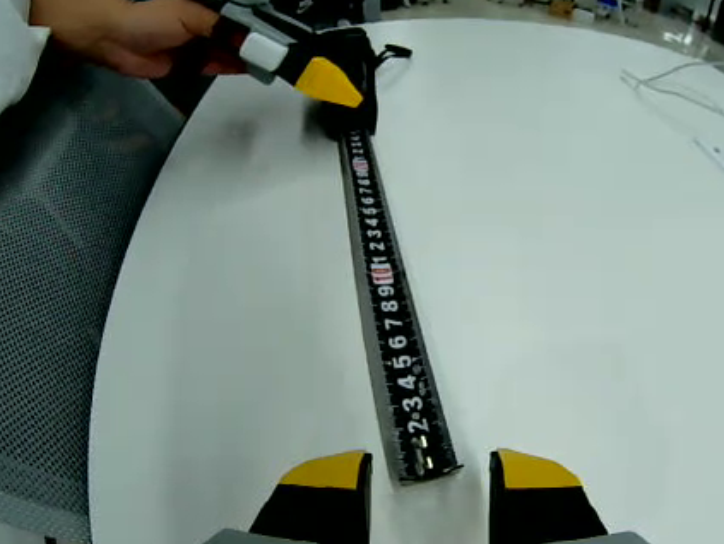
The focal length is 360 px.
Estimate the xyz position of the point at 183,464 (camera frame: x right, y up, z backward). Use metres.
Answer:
(-0.092, -0.092, -0.145)

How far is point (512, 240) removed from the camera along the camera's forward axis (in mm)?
195

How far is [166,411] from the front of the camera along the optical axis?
162mm

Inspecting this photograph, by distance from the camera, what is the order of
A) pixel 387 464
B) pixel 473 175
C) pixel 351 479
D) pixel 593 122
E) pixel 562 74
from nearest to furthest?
pixel 351 479
pixel 387 464
pixel 473 175
pixel 593 122
pixel 562 74

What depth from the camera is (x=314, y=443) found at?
0.15 meters

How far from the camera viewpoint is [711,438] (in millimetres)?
105

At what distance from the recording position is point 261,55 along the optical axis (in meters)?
0.20

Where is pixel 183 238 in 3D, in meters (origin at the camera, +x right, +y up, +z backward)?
(-0.125, 0.023, -0.231)

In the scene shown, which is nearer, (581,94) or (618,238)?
(618,238)

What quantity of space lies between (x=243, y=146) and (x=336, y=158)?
0.10 metres

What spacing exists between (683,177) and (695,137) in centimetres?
11.0

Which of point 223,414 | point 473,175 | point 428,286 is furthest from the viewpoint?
point 473,175

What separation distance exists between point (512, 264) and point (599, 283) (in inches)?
2.08

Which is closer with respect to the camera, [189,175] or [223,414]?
[223,414]

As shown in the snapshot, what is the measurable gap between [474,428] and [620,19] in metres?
4.78

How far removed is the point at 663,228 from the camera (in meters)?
0.19

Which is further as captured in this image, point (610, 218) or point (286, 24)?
point (286, 24)

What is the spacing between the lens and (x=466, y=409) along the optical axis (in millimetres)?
146

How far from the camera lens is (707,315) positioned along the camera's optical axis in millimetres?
144

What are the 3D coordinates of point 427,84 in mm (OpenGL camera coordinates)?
(57, 183, -316)

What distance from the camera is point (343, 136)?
27.7 cm

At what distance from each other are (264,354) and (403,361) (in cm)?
7.0

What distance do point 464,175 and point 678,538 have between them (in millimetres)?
254
